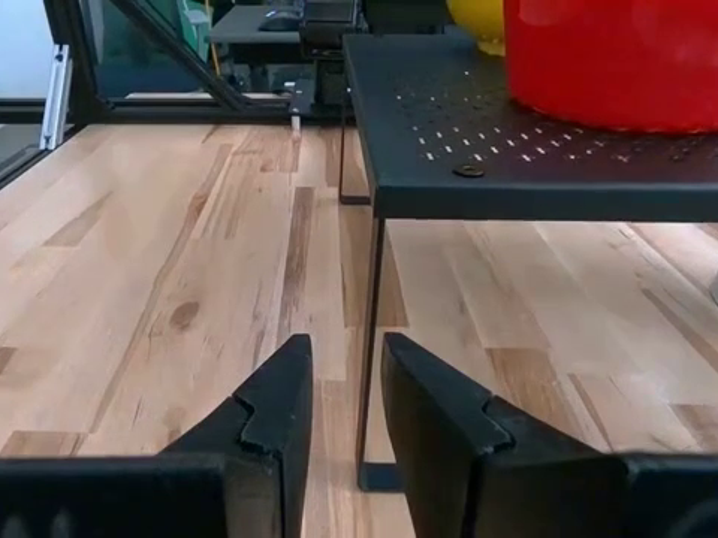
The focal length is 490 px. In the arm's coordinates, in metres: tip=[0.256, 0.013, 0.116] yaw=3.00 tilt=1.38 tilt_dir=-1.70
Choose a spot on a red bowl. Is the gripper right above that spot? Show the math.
Red bowl: at (649, 66)
Going straight down, the gripper lands: below the image
Error right in the image ~ 0.114 m
Error up in the image ~ 0.102 m
Image right, in the arm's axes = (cos(yaw), sin(yaw)) = (cos(3.00), sin(3.00)) = (-0.990, 0.141)
Image up, in the arm's axes = (-sin(yaw), cos(yaw)) = (-0.141, -0.990)
Move = error right * image right + error up * image up = 0.114 * (-0.990, 0.141) + 0.102 * (-0.141, -0.990) = (-0.127, -0.085) m
Goal = tip + move = (0.256, 0.013) + (-0.127, -0.085) = (0.129, -0.072) m
Distance to move = sqrt((-0.127)**2 + (-0.085)**2) = 0.153 m
Lined up (within 0.02 m)? 0.153 >= 0.02, so no
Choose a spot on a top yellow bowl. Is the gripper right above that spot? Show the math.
Top yellow bowl: at (491, 24)
Going straight down, the gripper lands: below the image
Error right in the image ~ 0.112 m
Error up in the image ~ 0.271 m
Image right, in the arm's axes = (cos(yaw), sin(yaw)) = (cos(3.00), sin(3.00)) = (-0.990, 0.141)
Image up, in the arm's axes = (-sin(yaw), cos(yaw)) = (-0.141, -0.990)
Move = error right * image right + error up * image up = 0.112 * (-0.990, 0.141) + 0.271 * (-0.141, -0.990) = (-0.149, -0.252) m
Goal = tip + move = (0.256, 0.013) + (-0.149, -0.252) = (0.107, -0.239) m
Distance to move = sqrt((-0.149)**2 + (-0.252)**2) = 0.293 m
Lined up (within 0.02 m)? 0.293 >= 0.02, so no
